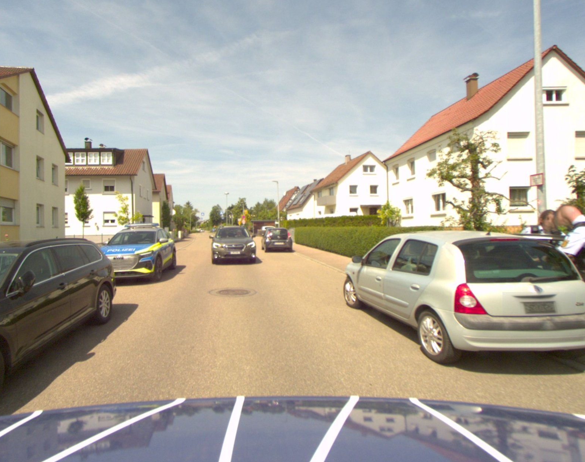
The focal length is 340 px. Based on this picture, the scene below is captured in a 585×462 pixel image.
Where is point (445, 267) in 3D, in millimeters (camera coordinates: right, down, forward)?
(1605, 396, 3947)

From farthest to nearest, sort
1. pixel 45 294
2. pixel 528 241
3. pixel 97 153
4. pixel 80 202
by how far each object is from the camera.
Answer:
pixel 97 153
pixel 80 202
pixel 528 241
pixel 45 294

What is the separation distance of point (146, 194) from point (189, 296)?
2927cm

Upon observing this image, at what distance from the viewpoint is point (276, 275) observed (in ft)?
36.4

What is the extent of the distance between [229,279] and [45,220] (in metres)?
14.8

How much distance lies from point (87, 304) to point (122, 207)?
915 inches

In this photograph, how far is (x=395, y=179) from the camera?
95.9ft

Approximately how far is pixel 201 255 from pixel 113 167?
52.8 feet

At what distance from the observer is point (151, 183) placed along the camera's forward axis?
36271 millimetres

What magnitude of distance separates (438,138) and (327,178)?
26190 millimetres

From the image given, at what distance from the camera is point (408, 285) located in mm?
4441

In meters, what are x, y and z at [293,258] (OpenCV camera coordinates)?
(-0.05, 1.36, 16.68)

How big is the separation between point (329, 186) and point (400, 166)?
16.6m

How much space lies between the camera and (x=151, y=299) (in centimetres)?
749

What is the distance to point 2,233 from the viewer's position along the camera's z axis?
43.7 feet

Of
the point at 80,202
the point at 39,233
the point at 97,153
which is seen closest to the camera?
the point at 39,233

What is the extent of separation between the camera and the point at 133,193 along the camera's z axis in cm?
2847

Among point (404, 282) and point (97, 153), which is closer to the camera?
point (404, 282)

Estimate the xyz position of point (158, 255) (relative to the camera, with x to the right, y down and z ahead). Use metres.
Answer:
(-3.99, 0.72, 9.45)

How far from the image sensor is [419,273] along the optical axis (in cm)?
431

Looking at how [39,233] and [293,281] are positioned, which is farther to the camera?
[39,233]

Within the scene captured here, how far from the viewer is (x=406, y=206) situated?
1095 inches

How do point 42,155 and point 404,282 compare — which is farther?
point 42,155
